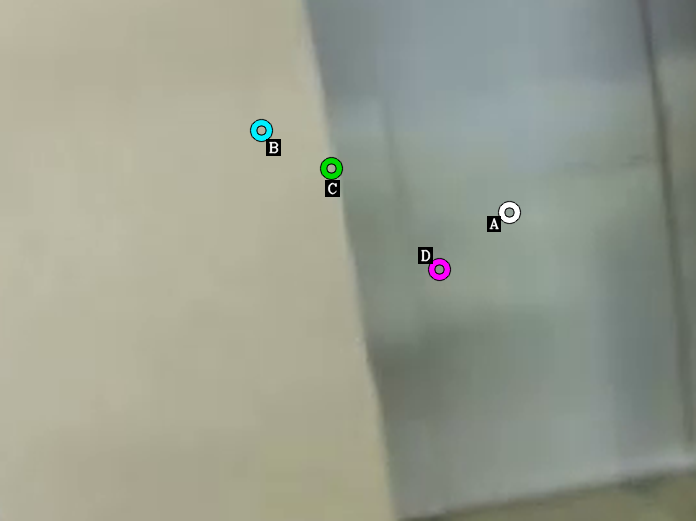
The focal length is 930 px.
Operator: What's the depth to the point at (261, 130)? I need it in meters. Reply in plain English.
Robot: Close to 0.19 m.
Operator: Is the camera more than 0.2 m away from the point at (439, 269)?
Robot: Yes.
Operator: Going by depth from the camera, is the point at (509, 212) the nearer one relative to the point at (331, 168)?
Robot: No.
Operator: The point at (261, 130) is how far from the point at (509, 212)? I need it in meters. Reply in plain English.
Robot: About 0.16 m apart.
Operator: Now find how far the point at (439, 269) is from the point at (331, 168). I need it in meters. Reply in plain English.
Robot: Roughly 0.15 m in a straight line.
